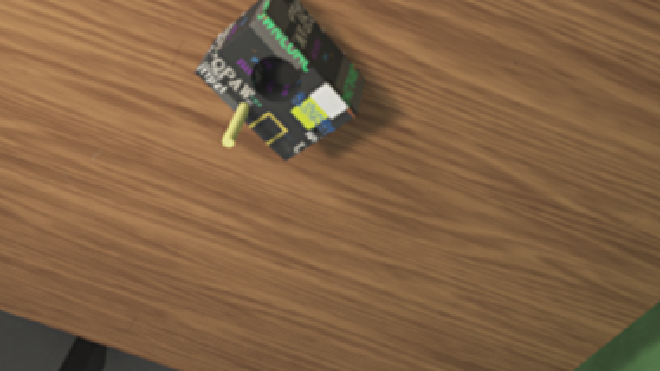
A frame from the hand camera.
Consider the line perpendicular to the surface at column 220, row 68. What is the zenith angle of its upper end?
Around 0°.
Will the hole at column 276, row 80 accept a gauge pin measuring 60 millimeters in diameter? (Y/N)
N.
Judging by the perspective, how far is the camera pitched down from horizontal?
Around 49°.
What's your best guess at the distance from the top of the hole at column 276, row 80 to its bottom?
Around 24 millimeters.
